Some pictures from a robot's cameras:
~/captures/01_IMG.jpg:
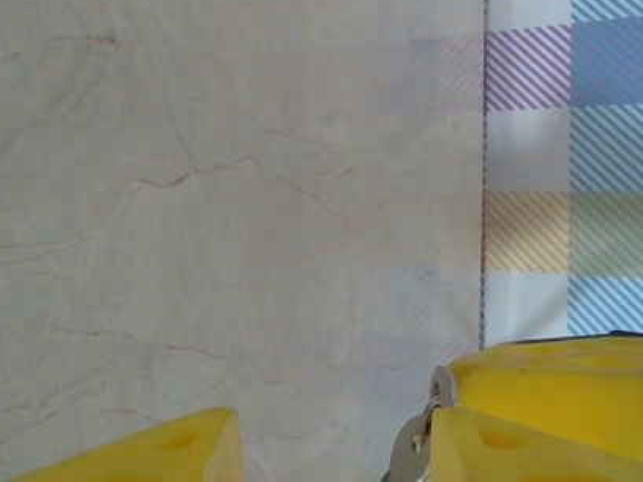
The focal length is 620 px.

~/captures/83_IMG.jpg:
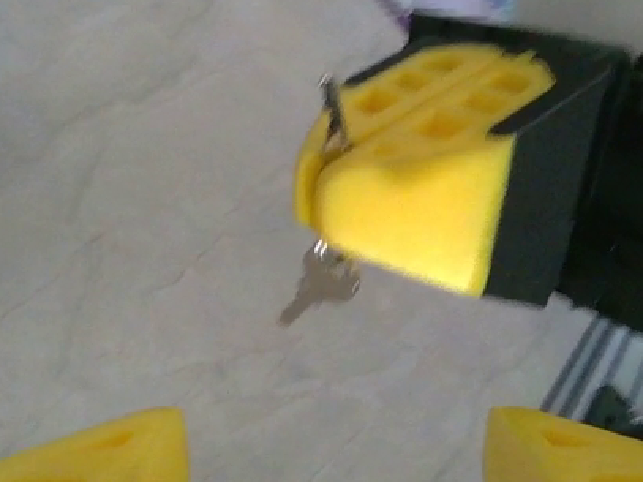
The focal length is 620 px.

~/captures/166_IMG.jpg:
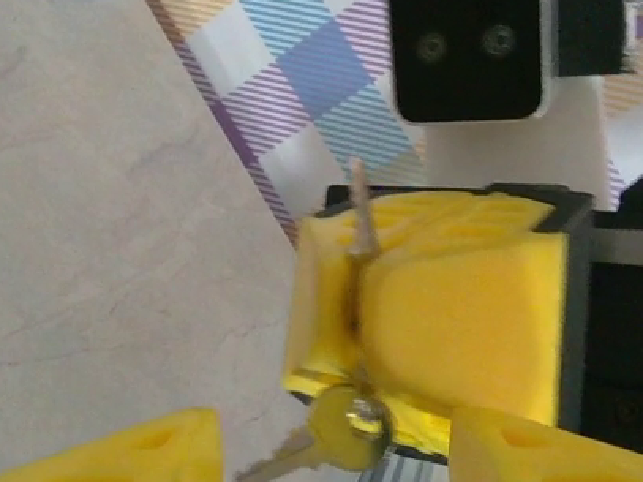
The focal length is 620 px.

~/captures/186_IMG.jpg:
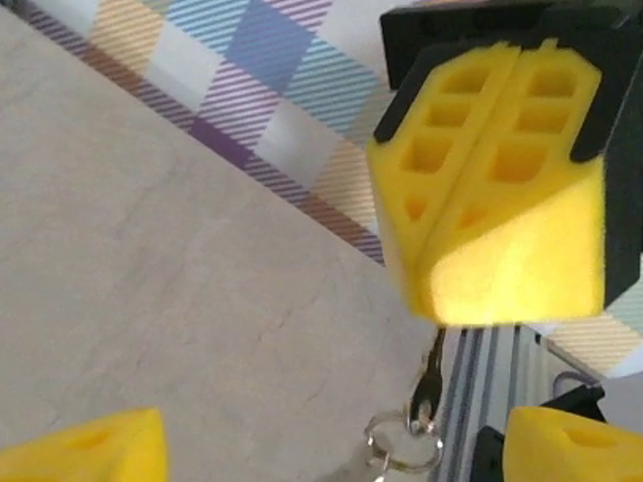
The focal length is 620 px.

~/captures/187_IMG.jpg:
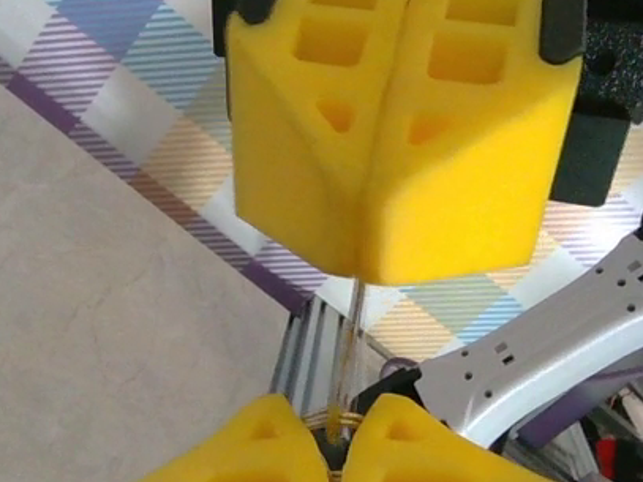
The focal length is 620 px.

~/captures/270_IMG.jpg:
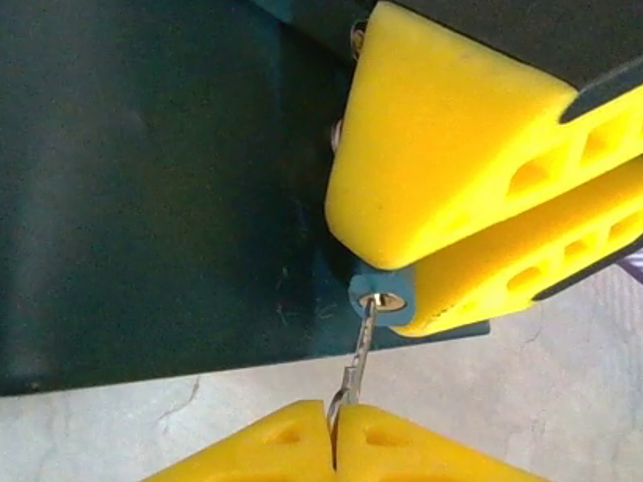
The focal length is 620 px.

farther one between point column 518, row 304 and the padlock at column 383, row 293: point column 518, row 304
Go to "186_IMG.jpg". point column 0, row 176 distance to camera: 21 inches
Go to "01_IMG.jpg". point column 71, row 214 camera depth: 7 inches
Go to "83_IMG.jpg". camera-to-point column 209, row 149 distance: 18 inches
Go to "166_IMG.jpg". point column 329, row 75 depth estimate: 29 inches
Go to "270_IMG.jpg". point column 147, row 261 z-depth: 3 inches
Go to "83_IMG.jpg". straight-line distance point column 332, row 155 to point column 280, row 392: 11 inches
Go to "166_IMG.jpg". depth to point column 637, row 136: 25 inches
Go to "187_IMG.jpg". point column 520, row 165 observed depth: 3 inches
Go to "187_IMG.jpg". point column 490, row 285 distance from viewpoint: 30 inches
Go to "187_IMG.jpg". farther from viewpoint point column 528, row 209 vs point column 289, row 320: point column 289, row 320
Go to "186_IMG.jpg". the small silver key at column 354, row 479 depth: 19 inches
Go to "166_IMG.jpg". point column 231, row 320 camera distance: 21 inches
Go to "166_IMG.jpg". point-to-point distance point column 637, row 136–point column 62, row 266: 22 inches
